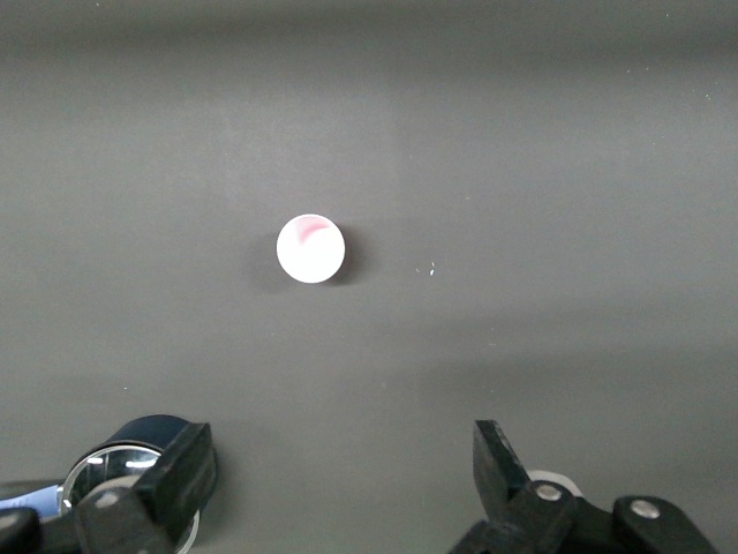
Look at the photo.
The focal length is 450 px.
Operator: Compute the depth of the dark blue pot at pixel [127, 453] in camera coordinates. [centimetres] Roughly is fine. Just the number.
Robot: 55
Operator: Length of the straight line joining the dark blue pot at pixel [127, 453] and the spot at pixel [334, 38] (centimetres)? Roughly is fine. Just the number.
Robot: 57
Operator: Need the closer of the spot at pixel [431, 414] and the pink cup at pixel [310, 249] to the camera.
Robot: pink cup at pixel [310, 249]
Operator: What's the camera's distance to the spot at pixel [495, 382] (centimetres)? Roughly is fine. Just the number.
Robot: 61
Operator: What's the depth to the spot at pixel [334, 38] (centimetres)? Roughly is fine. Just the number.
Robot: 54
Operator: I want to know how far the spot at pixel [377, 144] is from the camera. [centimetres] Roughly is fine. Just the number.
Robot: 56
